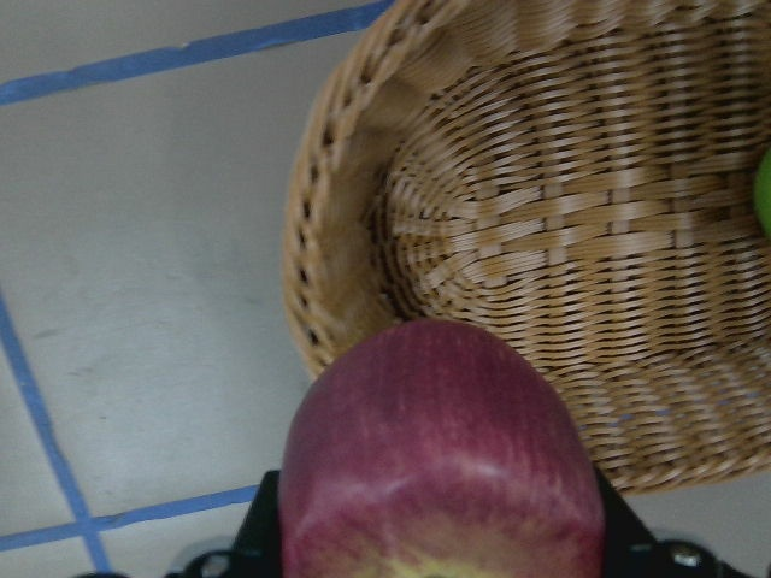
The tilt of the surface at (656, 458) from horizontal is 56 deg.
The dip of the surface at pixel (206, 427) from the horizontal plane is 0 deg.
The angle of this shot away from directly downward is 16 deg.
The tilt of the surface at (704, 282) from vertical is 88 deg.
